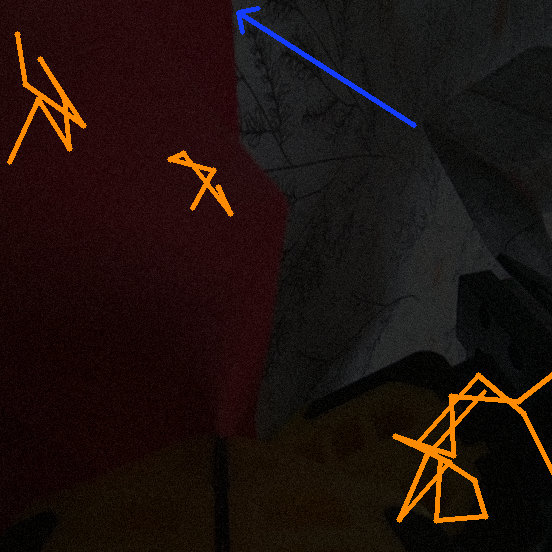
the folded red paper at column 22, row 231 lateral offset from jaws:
Left: 2.6 cm.
